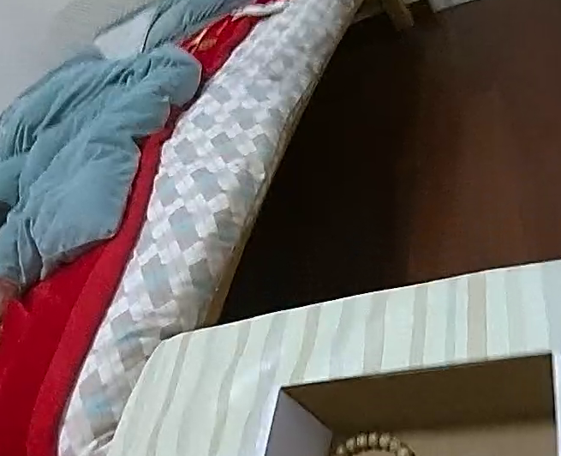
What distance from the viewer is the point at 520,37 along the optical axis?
5.317 ft

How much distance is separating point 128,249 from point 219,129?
0.274 metres

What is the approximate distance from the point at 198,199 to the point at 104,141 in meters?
0.239

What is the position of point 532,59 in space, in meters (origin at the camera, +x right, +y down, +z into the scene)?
(0.734, -0.566, 1.469)

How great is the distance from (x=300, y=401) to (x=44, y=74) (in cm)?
271.3

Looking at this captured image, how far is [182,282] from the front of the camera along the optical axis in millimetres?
662

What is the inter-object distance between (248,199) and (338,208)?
63.8 centimetres

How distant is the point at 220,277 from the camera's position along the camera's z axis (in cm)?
70.3

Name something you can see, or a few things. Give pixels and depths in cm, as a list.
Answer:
- bed (216, 141): 86.2 cm

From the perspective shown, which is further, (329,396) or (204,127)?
(204,127)

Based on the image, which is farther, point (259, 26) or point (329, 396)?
point (259, 26)

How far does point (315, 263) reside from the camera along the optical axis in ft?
4.178

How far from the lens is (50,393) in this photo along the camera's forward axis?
551 mm

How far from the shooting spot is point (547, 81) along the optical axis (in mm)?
1342

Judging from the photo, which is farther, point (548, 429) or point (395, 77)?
point (395, 77)

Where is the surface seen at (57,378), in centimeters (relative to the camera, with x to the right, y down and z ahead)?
(-26.8, 15.4, 56.4)

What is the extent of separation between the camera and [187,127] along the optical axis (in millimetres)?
928

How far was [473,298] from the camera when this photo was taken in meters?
0.379
